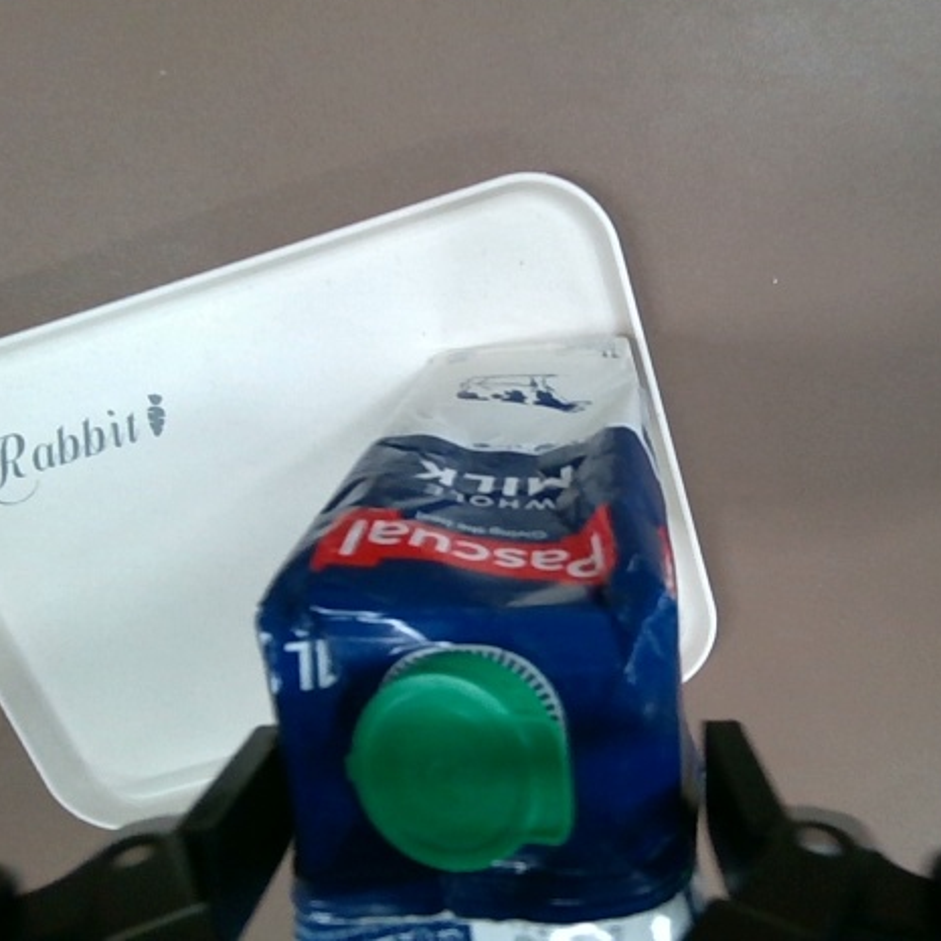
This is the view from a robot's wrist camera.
- which nearer the tray at (142,577) or the green cap at (456,759): The green cap.
- the green cap at (456,759) grip opening: 1.4 in.
- point-to-point distance the tray at (142,577)–the green cap at (456,759): 10.2 in.
